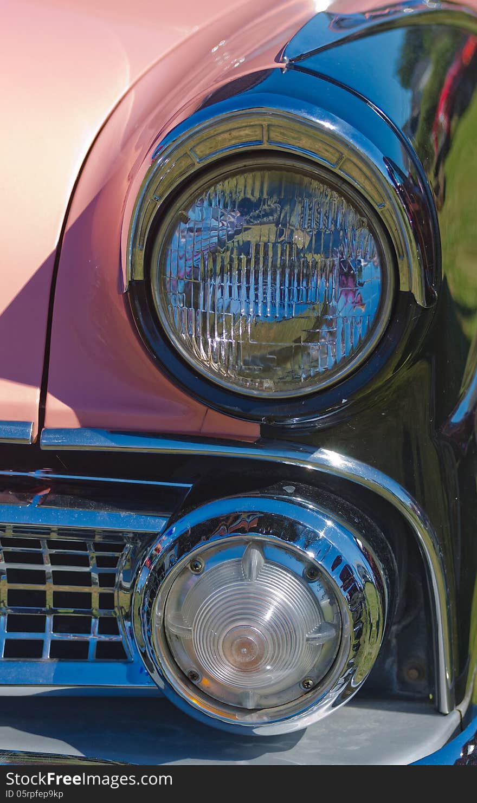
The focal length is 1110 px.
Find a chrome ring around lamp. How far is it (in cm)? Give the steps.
Location: (263, 610)
Opposite edges: (145, 663), (388, 552)
Size in the image = √((388 - 145)² + (663 - 552)²) = 267 px
Physical size ≈ 20.4 cm
Distance from the camera = focal length · physical size / size in the image = 1110 · 20.4 / 267 = 84.8 cm
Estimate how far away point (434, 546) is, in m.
0.869
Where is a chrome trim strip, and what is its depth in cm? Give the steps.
Location: (313, 464)
Opposite edges: (50, 429), (451, 589)
Size in the image = √((451 - 50)² + (589 - 429)²) = 432 px
Physical size ≈ 33.7 cm
Distance from the camera = focal length · physical size / size in the image = 1110 · 33.7 / 432 = 86.6 cm
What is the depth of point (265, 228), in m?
0.806
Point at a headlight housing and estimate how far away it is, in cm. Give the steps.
Location: (266, 261)
Opposite edges: (242, 110), (292, 421)
Size in the image = √((292 - 242)² + (421 - 110)²) = 315 px
Physical size ≈ 23.1 cm
Distance from the camera = focal length · physical size / size in the image = 1110 · 23.1 / 315 = 81.4 cm
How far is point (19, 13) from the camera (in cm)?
102.2
